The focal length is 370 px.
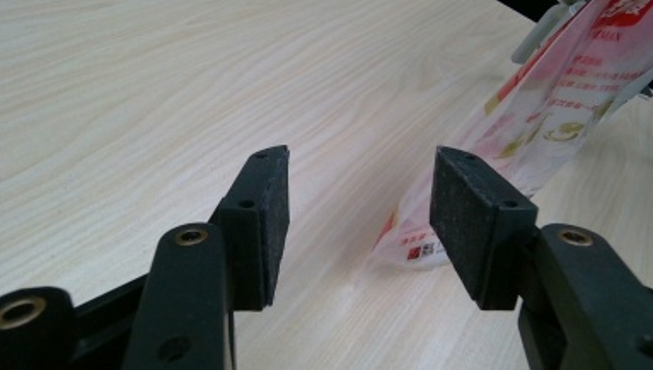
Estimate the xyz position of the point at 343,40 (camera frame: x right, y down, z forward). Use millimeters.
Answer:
(17, -147, 371)

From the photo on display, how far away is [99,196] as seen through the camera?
8.45 inches

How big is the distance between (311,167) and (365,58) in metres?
0.155

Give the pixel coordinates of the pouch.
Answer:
(565, 91)

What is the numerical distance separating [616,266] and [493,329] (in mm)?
178

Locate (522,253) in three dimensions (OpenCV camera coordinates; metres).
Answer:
(0.042, 0.015, 0.078)

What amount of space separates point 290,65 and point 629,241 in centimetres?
31.8

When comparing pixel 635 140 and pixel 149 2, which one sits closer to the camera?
pixel 149 2

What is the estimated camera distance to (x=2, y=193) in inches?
8.03

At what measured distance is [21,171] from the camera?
0.213 meters

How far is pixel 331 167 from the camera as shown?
26.7 cm

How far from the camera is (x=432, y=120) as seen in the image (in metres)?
0.326

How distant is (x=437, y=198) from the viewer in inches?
4.62

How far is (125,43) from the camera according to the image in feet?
0.970

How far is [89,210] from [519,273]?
0.711 ft

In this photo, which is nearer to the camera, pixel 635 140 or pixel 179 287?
pixel 179 287

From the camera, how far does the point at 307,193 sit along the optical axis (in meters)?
0.249

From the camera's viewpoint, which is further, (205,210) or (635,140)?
(635,140)
